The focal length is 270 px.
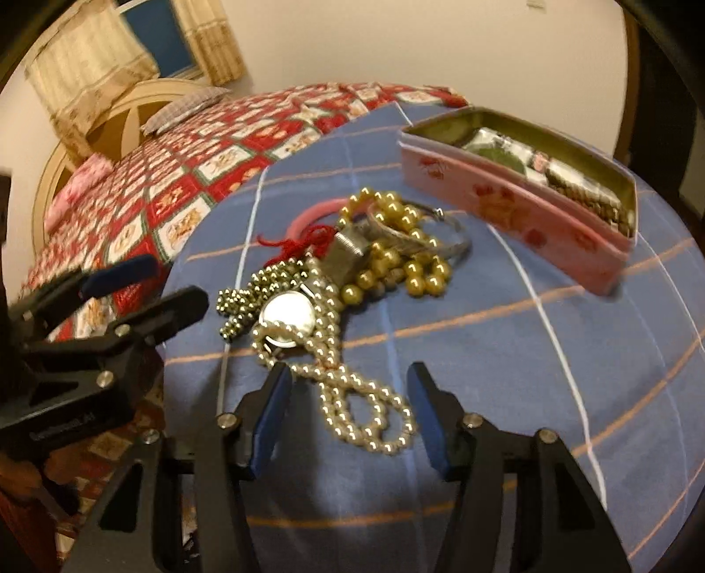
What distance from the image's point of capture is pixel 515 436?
0.220 feet

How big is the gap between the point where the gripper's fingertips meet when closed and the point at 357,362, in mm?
8

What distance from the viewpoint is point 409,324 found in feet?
0.451

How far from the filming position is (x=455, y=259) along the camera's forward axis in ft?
0.514

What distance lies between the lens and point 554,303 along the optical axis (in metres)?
0.123

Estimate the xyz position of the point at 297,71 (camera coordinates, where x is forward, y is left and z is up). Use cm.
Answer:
(155.6, 37.4, 184.5)

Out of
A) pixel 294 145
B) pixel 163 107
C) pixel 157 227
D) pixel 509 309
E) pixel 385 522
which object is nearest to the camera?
pixel 385 522

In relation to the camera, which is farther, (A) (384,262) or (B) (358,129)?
(B) (358,129)

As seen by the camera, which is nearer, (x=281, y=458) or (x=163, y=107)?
(x=281, y=458)

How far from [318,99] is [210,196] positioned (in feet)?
1.151

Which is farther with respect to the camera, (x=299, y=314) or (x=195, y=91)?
(x=195, y=91)

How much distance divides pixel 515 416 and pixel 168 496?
136 mm

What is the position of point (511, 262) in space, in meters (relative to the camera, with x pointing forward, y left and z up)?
(0.146, -0.106, 0.025)

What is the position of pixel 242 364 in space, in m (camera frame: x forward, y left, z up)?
(0.133, 0.054, -0.033)

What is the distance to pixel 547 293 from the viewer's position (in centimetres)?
12.8

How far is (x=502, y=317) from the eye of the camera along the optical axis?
5.02 inches

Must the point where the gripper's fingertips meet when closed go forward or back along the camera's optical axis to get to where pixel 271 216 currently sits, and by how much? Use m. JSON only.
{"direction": "forward", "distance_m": 0.078}

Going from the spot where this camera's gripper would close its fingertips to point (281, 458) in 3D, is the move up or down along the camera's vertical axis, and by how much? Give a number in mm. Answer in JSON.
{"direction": "down", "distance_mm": 33}

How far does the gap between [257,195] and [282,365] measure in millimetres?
181

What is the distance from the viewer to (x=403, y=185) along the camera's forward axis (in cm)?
21.4

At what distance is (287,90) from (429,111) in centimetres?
75.8

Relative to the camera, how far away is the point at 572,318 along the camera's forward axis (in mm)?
115

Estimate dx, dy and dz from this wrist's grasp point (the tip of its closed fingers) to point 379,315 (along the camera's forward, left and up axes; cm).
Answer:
(1.5, -1.8, 2.9)

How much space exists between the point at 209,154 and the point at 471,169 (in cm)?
41.1

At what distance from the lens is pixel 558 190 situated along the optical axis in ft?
0.496

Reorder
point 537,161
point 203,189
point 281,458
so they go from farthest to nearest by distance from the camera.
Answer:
1. point 203,189
2. point 537,161
3. point 281,458

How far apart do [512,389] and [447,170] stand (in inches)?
5.98
